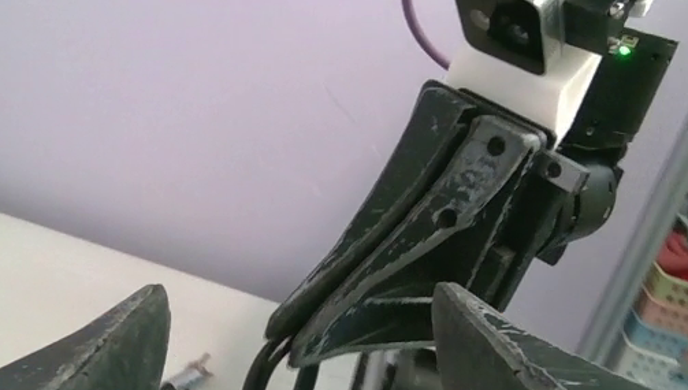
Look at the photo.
Pixel [514, 230] is how far from the camera? Roughly is fine. Use a full sentence. Answer: Along the camera's viewing axis, pixel [514, 230] is 244 millimetres out.
Determine whether pixel [175, 335] is located at a distance greater than 550 millimetres from the camera. Yes or no? Answer: Yes.
Please report the distance between the lens and pixel [636, 193]. Roughly is fine. Use a full sentence. Answer: The z-distance from the camera to pixel [636, 193] is 778 millimetres.
depth of pixel [245, 45]
Roughly is fine. Use a full sentence. Answer: The estimated depth of pixel [245, 45] from the camera is 804 millimetres.
